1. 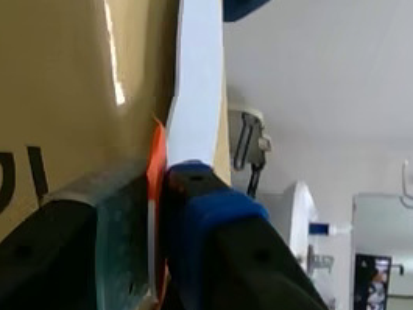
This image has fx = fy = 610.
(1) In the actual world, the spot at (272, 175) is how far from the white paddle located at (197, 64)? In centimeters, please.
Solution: 238
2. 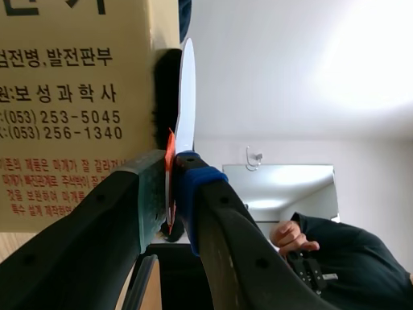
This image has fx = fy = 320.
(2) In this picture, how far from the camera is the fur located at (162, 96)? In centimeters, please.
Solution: 14
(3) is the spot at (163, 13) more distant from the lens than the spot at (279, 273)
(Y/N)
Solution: Y
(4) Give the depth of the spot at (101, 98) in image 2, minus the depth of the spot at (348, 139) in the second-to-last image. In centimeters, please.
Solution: -223
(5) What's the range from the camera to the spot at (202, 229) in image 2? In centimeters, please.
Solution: 10
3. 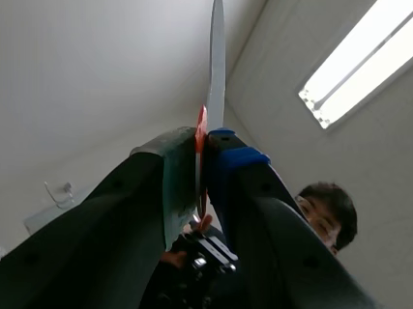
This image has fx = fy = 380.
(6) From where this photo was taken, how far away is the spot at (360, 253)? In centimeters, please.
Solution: 208
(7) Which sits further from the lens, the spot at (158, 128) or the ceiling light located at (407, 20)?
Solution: spot at (158, 128)
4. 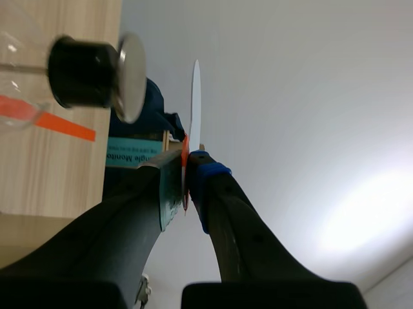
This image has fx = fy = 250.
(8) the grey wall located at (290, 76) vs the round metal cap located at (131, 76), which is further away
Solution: grey wall
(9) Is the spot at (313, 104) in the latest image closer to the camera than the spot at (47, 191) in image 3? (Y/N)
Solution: Y
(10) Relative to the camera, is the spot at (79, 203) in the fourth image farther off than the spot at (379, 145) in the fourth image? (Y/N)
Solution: N
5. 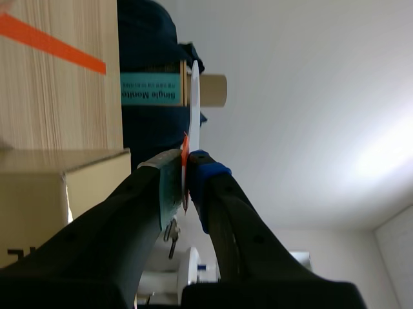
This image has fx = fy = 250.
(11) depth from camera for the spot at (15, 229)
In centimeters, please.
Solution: 12
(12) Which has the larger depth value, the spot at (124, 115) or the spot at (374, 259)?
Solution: spot at (374, 259)
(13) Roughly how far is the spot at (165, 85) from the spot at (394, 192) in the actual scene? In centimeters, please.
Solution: 187
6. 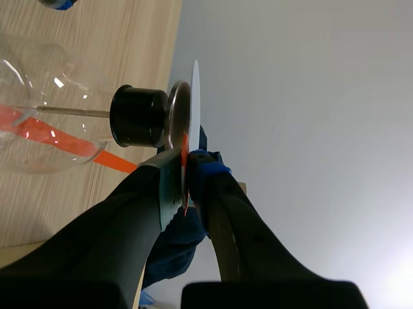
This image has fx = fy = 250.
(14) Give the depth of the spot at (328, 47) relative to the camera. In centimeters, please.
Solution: 86
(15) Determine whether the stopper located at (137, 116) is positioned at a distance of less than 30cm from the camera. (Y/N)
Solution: Y
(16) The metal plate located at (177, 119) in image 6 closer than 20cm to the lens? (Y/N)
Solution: Y
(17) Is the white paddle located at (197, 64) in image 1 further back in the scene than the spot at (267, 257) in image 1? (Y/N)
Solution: Y
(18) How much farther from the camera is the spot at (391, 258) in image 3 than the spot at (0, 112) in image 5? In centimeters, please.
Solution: 168
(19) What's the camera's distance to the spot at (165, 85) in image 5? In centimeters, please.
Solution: 53
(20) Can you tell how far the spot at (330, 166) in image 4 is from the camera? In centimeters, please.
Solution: 123
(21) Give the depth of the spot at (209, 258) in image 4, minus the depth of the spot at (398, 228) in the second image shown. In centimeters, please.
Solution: -33
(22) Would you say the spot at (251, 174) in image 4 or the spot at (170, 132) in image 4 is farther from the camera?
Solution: spot at (251, 174) in image 4
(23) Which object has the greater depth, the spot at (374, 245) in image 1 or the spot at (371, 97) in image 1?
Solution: spot at (374, 245) in image 1
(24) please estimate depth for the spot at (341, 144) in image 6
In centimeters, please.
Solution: 100
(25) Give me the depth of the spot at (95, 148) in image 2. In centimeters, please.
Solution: 15
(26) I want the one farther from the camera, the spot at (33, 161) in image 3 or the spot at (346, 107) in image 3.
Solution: spot at (33, 161) in image 3
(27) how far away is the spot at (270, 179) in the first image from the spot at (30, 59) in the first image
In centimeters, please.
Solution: 242
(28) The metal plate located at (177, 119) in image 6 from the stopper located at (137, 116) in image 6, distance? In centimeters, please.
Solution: 2
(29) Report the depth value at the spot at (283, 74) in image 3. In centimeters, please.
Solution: 197
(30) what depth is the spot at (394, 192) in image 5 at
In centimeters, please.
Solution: 173
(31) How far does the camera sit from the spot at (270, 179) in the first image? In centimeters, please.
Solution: 251
